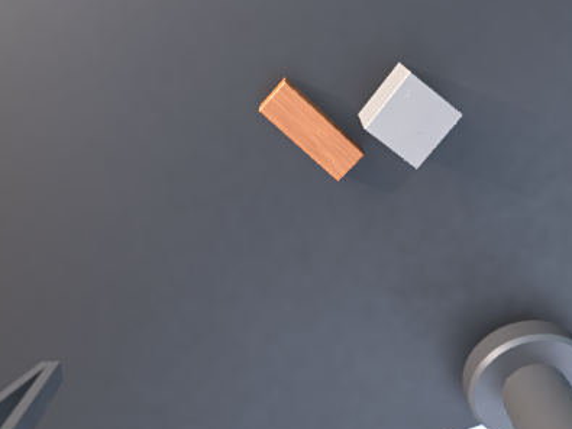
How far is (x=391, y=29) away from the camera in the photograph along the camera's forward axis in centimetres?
33.8

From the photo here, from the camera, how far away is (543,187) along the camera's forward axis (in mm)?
370

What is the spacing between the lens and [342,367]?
0.422m

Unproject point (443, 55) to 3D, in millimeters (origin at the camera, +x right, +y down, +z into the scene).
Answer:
(92, -92, 342)

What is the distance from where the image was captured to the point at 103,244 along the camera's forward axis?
0.390 meters

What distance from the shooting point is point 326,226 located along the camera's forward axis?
383 mm

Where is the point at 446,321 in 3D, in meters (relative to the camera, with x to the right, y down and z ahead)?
(0.112, 0.074, 0.406)

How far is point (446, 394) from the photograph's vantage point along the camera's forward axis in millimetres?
429

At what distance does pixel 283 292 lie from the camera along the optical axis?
1.314 feet

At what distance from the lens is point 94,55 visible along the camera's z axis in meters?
0.347

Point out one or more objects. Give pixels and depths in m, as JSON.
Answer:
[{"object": "cube", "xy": [409, 116], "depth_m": 0.318}, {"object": "block", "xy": [312, 129], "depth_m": 0.343}]
